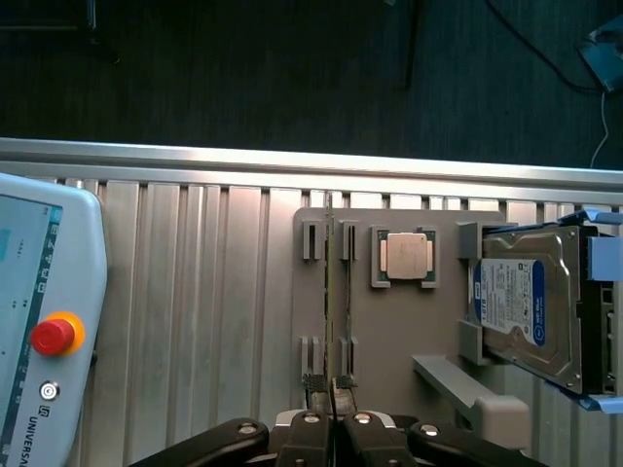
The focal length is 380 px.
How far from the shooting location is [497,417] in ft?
0.757

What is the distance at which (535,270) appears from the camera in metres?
0.264

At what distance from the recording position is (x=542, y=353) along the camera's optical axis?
0.842 ft

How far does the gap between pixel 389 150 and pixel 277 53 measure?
0.484 meters

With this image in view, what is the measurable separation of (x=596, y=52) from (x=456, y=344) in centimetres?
148.4

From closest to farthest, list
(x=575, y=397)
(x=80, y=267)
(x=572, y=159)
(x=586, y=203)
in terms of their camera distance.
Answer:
(x=575, y=397), (x=80, y=267), (x=586, y=203), (x=572, y=159)

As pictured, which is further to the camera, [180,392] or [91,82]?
[91,82]

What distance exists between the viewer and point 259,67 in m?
1.237

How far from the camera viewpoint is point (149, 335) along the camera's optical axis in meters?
0.365

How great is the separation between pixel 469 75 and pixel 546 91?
27.6 centimetres

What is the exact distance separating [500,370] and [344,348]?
0.160 m

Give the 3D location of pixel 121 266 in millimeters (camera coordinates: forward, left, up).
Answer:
(367, 182, -27)

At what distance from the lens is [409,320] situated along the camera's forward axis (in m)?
0.368

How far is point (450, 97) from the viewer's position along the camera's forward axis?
1.271 meters

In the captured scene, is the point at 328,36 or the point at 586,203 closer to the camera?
the point at 586,203

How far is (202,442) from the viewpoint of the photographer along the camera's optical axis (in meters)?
0.091

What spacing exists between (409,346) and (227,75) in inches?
44.37

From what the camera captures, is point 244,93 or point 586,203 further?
point 244,93

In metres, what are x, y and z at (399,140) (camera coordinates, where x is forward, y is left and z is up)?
(1.250, -0.290, 0.318)

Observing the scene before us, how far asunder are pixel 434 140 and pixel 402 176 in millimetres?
962

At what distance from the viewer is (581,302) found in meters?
0.226

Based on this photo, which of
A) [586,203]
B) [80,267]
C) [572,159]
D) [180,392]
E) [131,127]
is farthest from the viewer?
[572,159]

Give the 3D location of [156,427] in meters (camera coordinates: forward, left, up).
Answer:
(0.360, 0.146, -0.180)
